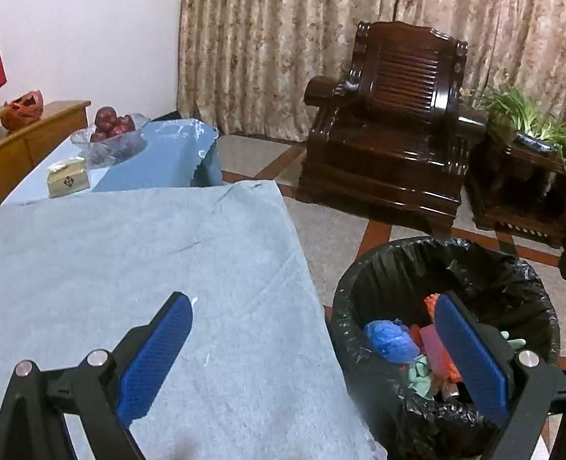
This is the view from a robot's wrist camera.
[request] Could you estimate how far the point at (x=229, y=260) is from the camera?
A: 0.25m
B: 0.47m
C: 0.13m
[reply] B
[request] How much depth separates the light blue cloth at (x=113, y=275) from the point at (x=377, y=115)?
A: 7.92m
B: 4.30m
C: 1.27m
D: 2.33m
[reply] C
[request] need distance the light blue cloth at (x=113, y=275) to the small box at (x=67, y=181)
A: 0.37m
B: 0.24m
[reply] A
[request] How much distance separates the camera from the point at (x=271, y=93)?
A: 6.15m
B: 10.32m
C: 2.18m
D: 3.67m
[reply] C
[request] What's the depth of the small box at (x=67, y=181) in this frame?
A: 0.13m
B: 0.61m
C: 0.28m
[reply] B
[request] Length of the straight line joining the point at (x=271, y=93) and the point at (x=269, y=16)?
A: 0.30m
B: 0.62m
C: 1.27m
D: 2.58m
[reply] B
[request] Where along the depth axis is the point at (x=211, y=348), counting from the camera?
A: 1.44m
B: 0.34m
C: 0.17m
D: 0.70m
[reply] B
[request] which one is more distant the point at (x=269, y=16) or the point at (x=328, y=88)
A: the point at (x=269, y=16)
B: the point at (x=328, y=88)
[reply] A
